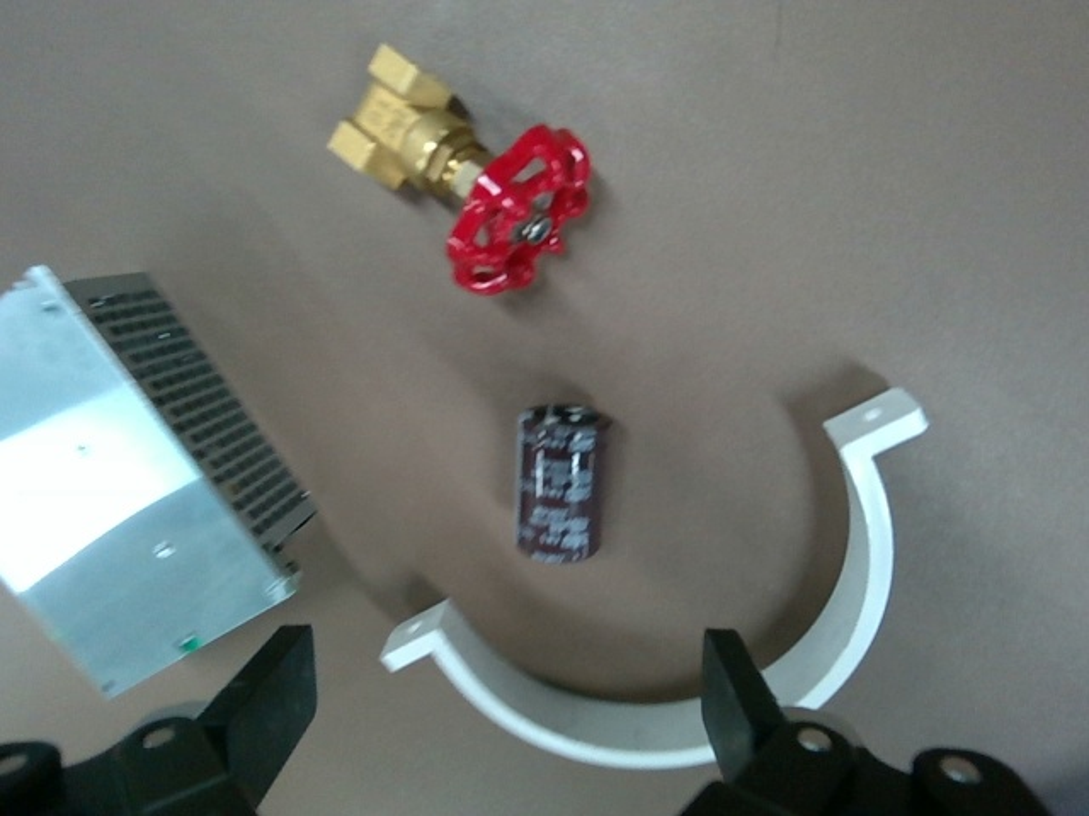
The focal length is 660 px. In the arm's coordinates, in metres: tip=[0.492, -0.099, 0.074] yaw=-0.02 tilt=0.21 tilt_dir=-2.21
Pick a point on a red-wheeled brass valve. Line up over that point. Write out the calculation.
Red-wheeled brass valve: at (402, 136)
Going straight down, the gripper lands at: (539, 560)
Error right in the image ≈ -0.037 m
Error up in the image ≈ 0.131 m
Image right, in the arm's axes = (cos(yaw), sin(yaw)) = (cos(-0.02), sin(-0.02)) = (1.000, -0.020)
Image up, in the arm's axes = (-sin(yaw), cos(yaw)) = (0.020, 1.000)
Move = error right · image right + error up · image up = -0.037 · (1.000, -0.020) + 0.131 · (0.020, 1.000) = (-0.034, 0.132) m
Target = tip + move = (0.492, -0.099) + (-0.034, 0.132) = (0.458, 0.033) m
Distance to move = √((-0.034)² + 0.132²) = 0.136 m
Lined up already (within 0.02 m)? 0.136 ≥ 0.02, so no
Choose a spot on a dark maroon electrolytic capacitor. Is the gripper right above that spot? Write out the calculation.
Dark maroon electrolytic capacitor: at (562, 437)
Going straight down, the gripper lands at: (539, 560)
Error right in the image ≈ 0.008 m
Error up in the image ≈ 0.042 m
Image right, in the arm's axes = (cos(yaw), sin(yaw)) = (cos(-0.02), sin(-0.02)) = (1.000, -0.020)
Image up, in the arm's axes = (-sin(yaw), cos(yaw)) = (0.020, 1.000)
Move = error right · image right + error up · image up = 0.008 · (1.000, -0.020) + 0.042 · (0.020, 1.000) = (0.009, 0.042) m
Target = tip + move = (0.492, -0.099) + (0.009, 0.042) = (0.501, -0.057) m
Distance to move = √(0.009² + 0.042²) = 0.043 m
Lined up (within 0.02 m)? 0.043 ≥ 0.02, so no
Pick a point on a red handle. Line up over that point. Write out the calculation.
Red handle: at (523, 196)
Going straight down, the gripper lands at: (539, 560)
Error right in the image ≈ 0.001 m
Error up in the image ≈ 0.113 m
Image right, in the arm's axes = (cos(yaw), sin(yaw)) = (cos(-0.02), sin(-0.02)) = (1.000, -0.020)
Image up, in the arm's axes = (-sin(yaw), cos(yaw)) = (0.020, 1.000)
Move = error right · image right + error up · image up = 0.001 · (1.000, -0.020) + 0.113 · (0.020, 1.000) = (0.003, 0.113) m
Target = tip + move = (0.492, -0.099) + (0.003, 0.113) = (0.495, 0.014) m
Distance to move = √(0.003² + 0.113²) = 0.113 m
Lined up already (within 0.02 m)? 0.113 ≥ 0.02, so no
